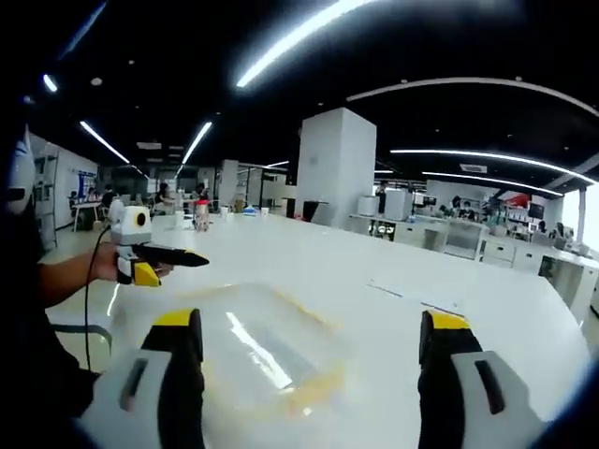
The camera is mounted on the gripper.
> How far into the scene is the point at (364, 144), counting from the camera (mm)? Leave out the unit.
3413
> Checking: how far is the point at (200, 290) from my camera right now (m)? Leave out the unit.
0.371
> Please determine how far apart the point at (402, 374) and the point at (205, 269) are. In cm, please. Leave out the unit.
51.2
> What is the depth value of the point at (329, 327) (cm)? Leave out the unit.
30.3
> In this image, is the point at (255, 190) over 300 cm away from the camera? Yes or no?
yes
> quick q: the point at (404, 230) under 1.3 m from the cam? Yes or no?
no
